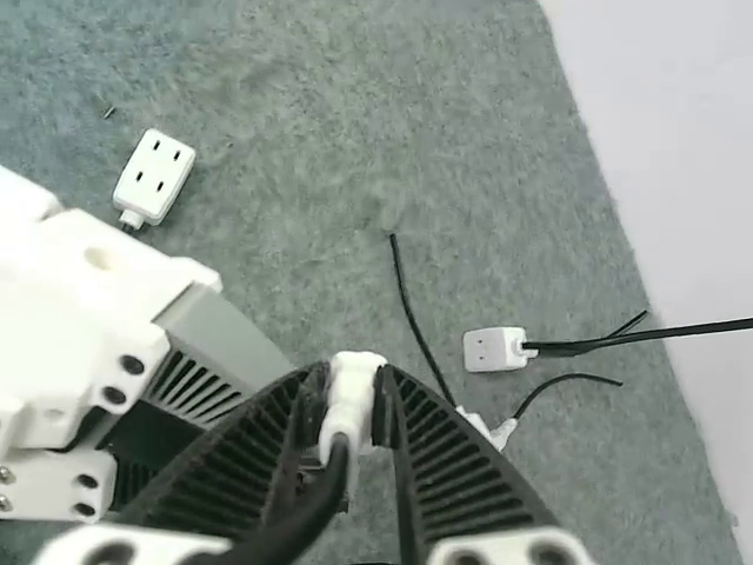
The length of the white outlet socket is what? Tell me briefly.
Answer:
It measures roughly 0.056 m.
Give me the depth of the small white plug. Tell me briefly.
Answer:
About 0.119 m from the camera.
